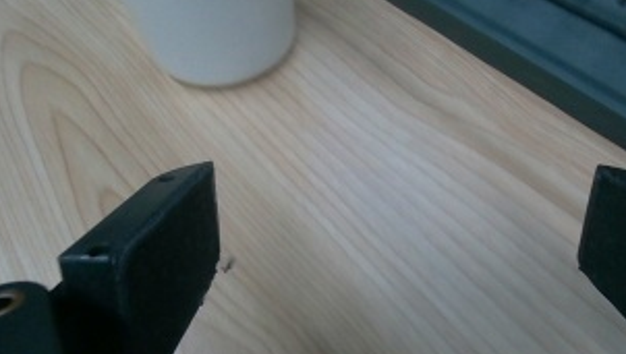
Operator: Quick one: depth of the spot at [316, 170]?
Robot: 167 millimetres
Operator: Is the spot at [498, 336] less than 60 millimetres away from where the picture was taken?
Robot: no
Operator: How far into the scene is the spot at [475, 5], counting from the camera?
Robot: 190 millimetres
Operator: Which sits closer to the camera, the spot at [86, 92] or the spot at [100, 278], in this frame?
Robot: the spot at [100, 278]
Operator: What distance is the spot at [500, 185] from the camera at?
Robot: 156 millimetres
